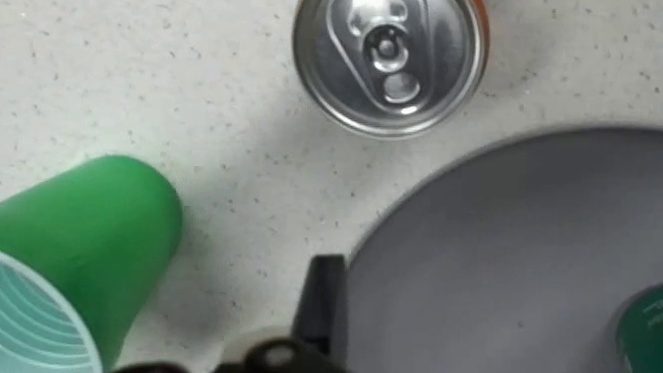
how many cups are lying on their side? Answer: There's one cup on its side.
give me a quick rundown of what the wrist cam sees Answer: A speckled light countertop seen from above, with a green cup lying on its side at the left and a drink can standing upright near the top. A round dark grey plate fills the lower right, with part of a dark green object at its right edge. Black gripper parts show at the bottom.
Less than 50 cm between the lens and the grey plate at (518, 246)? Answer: yep
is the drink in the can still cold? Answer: Can't tell the drink's temperature from a photo.
